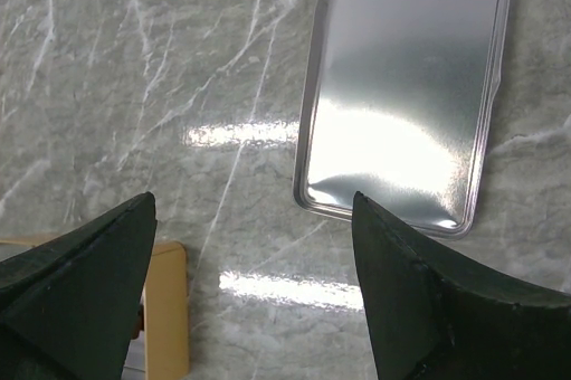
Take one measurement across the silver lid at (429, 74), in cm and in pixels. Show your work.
True span: about 12.5 cm
Opposite edges: (308, 58), (498, 84)
Span in pixels = sqrt((498 - 308)^2 + (84 - 58)^2) = 192 px
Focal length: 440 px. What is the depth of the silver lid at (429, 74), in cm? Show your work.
Distance from the camera = focal length * true span / span in pixels = 440 * 12.5 / 192 = 28.6 cm
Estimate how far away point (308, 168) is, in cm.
31.9
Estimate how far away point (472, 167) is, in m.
0.271
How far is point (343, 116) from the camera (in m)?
0.308
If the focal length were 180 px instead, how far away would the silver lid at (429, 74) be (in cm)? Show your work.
Distance from the camera = focal length * true span / span in pixels = 180 * 12.5 / 192 = 11.7 cm
